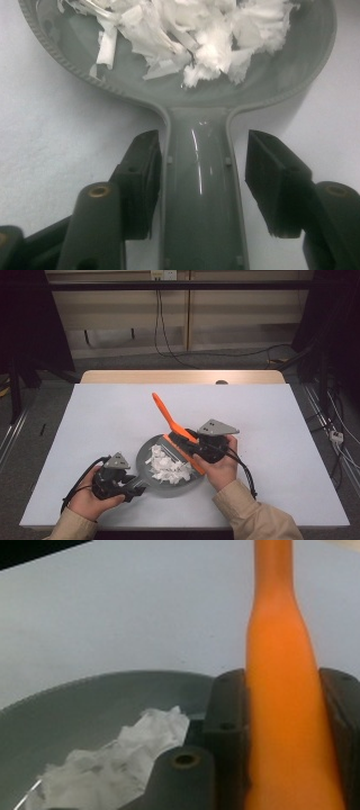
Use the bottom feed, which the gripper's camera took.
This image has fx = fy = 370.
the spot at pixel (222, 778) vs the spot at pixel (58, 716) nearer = The spot at pixel (222, 778)
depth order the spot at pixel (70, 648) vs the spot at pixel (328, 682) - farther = The spot at pixel (70, 648)
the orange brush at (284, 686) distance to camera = 9.8 centimetres
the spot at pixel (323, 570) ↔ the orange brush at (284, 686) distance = 28.1 centimetres
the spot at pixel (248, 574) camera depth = 34.8 centimetres
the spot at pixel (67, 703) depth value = 19.4 centimetres
